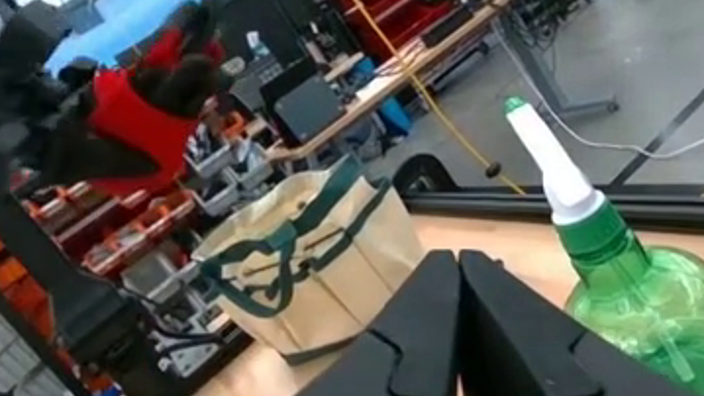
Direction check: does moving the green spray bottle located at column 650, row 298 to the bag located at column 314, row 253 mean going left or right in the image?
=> Left
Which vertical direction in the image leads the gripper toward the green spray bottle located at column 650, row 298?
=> Down
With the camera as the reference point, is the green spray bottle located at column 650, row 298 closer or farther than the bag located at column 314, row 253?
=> Closer
